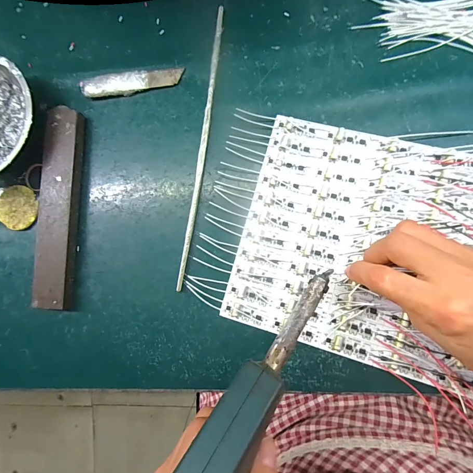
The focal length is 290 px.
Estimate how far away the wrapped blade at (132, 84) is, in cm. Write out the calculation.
Endpoints: (80, 90), (182, 75)
Physical size: about 10.4 cm
Size in the image = sqrt((182 - 80)^2 + (90 - 75)^2) = 103 px
Depth = focal length * physical size / size in the image = 290 * 10.4 / 103 = 29.3 cm
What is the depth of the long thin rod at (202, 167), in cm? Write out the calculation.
Endpoints: (223, 7), (180, 291)
Physical size: about 27.8 cm
Size in the image = sqrt((223 - 180)^2 + (291 - 7)^2) = 287 px
Depth = focal length * physical size / size in the image = 290 * 27.8 / 287 = 28.1 cm
